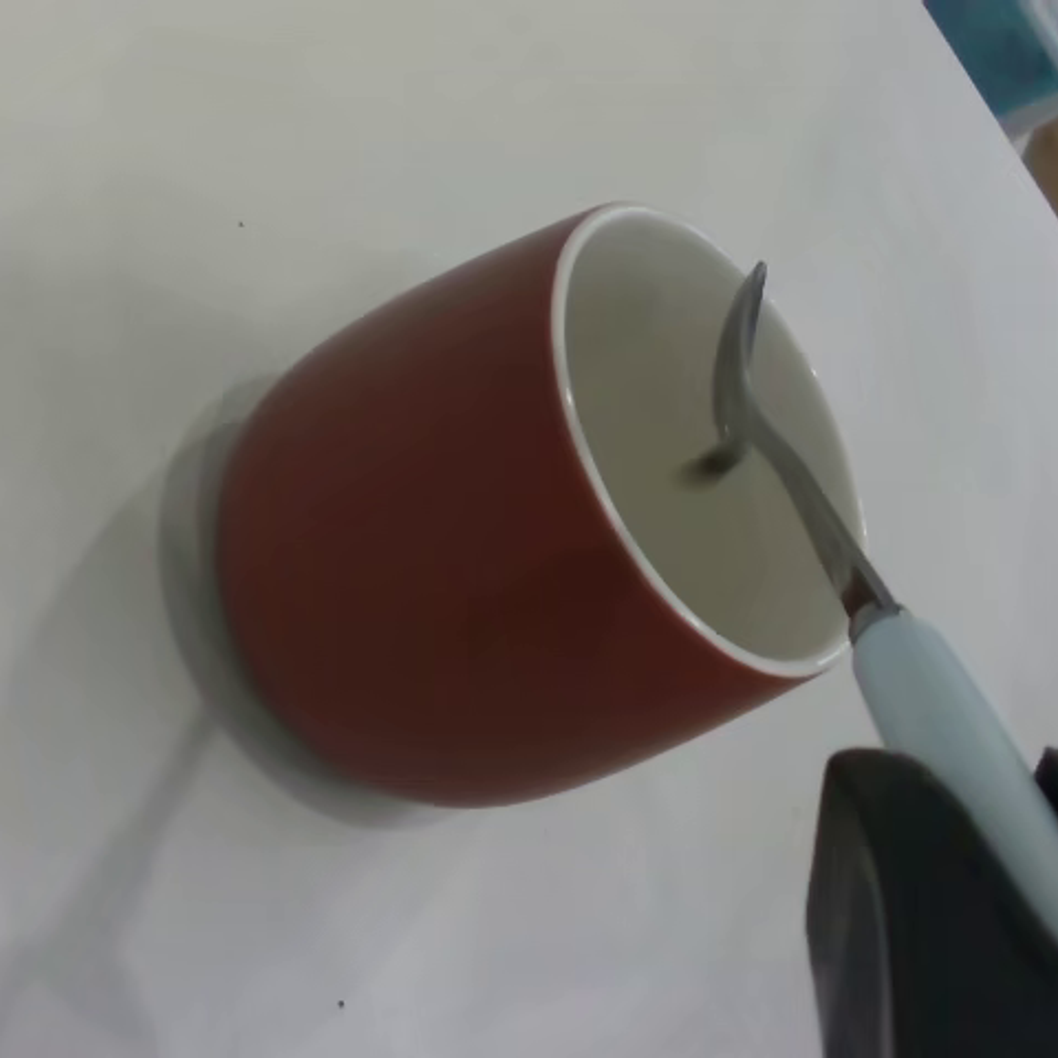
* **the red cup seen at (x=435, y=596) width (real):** 9.1 cm
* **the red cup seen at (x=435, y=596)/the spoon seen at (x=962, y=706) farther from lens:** the red cup
